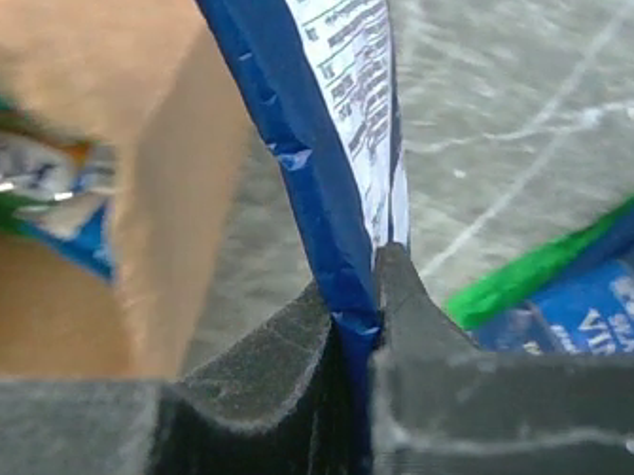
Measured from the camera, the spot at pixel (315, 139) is 9.8 centimeters away.
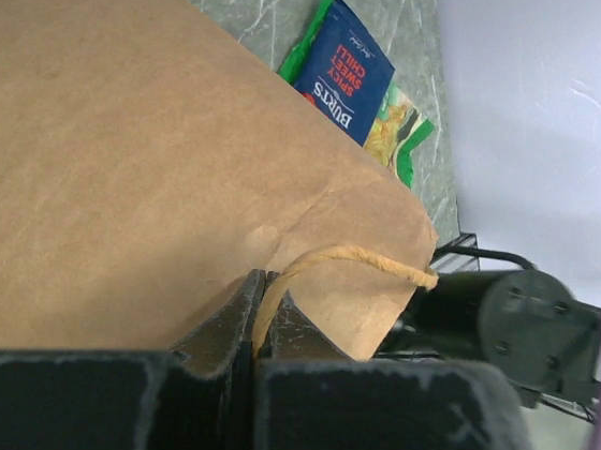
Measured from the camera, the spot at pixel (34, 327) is 14.1 centimeters away.
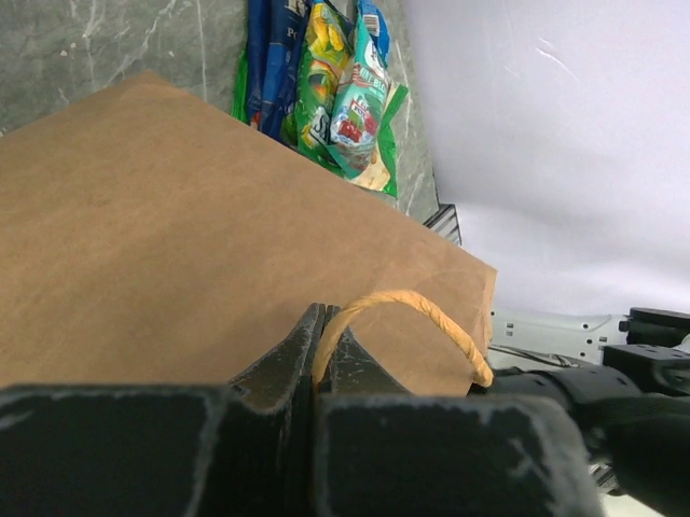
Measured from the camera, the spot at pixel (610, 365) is 28.2 centimeters away.
